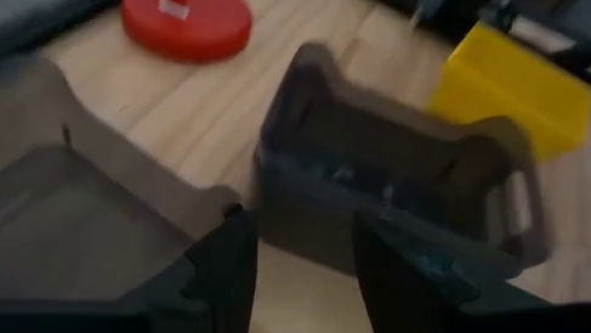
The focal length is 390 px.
**Question:** What's nearer the camera in this picture, the point at (176, 197) or the point at (308, 145)?
**Answer:** point at (176, 197)

**Question:** What's the camera depth reading for the point at (58, 142)? Answer in mm. A rough figure will do. Number only.
**Answer:** 313

**Question:** Could you estimate how far the point at (89, 284) is from the camera? Answer in mm. A rough figure will do. Number only.
**Answer:** 257

**Question:** How far into the scene is the point at (302, 116), counting from the camera? Answer in mm. A rough figure will do. Number only.
**Answer:** 361

